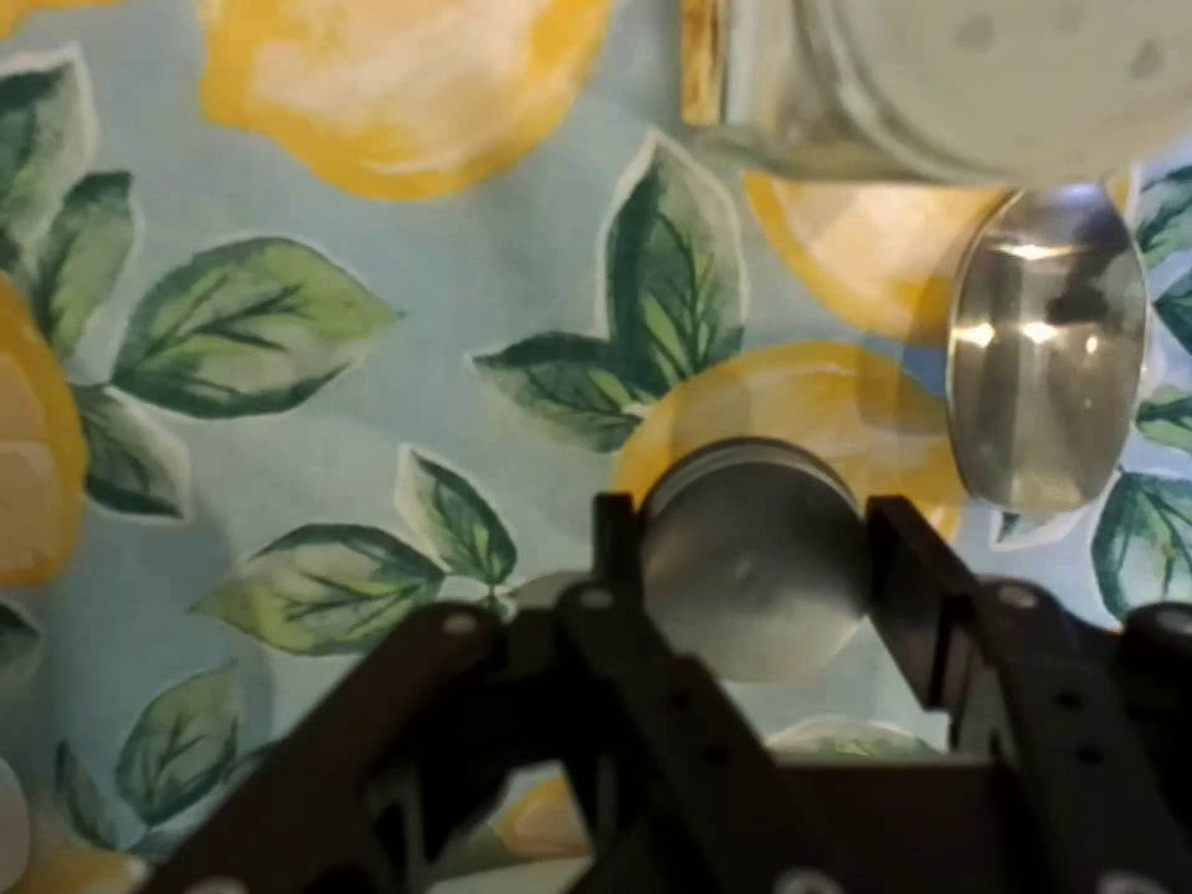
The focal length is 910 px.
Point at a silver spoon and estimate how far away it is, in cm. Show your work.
Position in the image: (1053, 302)
Edge pixels: (949, 336), (1144, 359)
Size in pixels = √((1144 - 949)² + (359 - 336)²) = 196 px
Physical size ≈ 3.4 cm
Distance from the camera = focal length × physical size / size in pixels = 910 × 3.4 / 196 = 15.8 cm
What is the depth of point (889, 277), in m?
0.18
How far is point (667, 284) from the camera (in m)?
0.18
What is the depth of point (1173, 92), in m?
0.07
